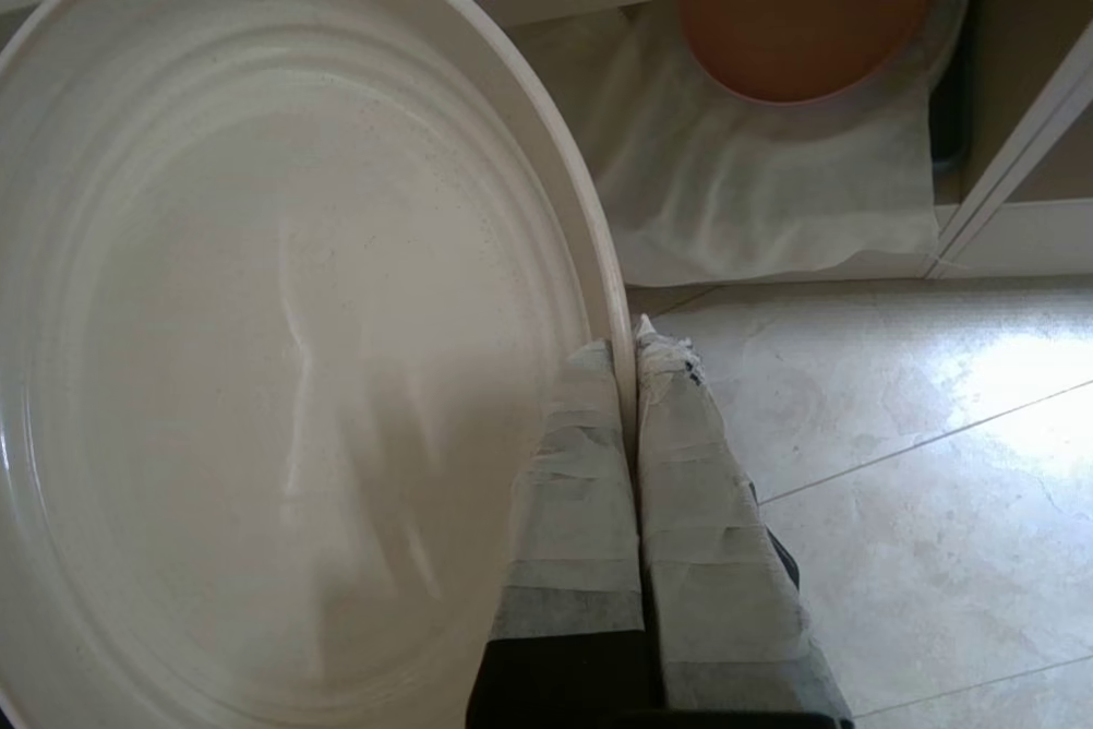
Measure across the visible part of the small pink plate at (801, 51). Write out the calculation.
Physical size ≈ 16.1 cm
Edge pixels: (691, 51), (898, 51)
Size in the image = 898 - 691 = 207 px
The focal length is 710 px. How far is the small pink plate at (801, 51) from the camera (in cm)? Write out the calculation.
Distance = focal length * physical size / size in the image = 710 * 16.1 / 207 = 55.2 cm
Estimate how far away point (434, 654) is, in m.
0.166
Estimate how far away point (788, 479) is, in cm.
103.7
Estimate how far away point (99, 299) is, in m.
0.184
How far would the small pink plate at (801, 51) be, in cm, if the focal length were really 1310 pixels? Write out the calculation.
Distance = focal length * physical size / size in the image = 1310 * 16.1 / 207 = 101.9 cm
